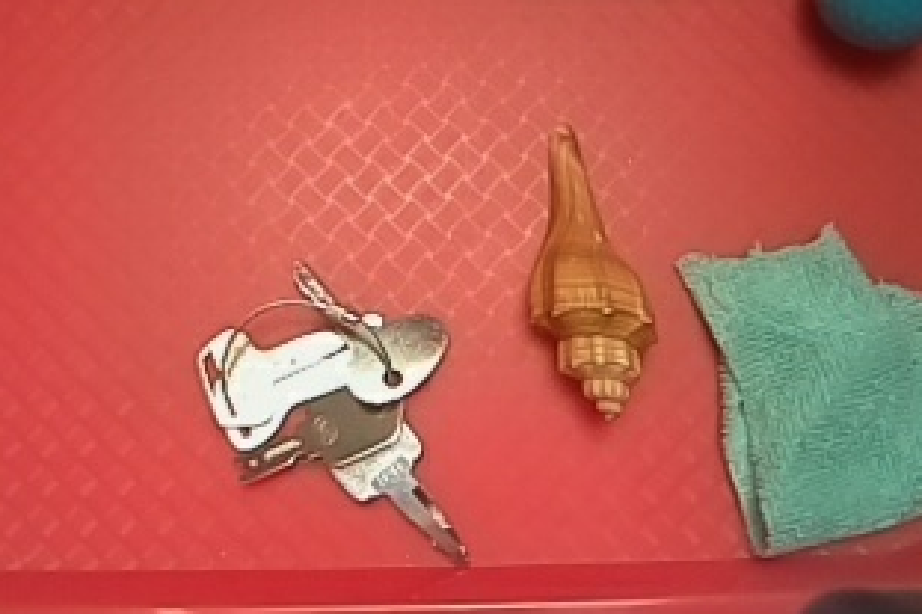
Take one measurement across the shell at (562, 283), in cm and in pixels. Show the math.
Real size ≈ 2.8 cm
Edge pixels: (529, 299), (620, 258)
Size in the image = √((620 - 529)² + (299 - 258)²) = 100 px
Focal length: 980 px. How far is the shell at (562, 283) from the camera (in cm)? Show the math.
Depth = focal length · real size / size in the image = 980 · 2.8 / 100 = 27.4 cm
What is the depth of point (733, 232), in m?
0.295
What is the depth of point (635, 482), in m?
0.291
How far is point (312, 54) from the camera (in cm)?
30.5
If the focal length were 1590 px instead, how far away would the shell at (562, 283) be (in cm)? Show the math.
Depth = focal length · real size / size in the image = 1590 · 2.8 / 100 = 44.5 cm
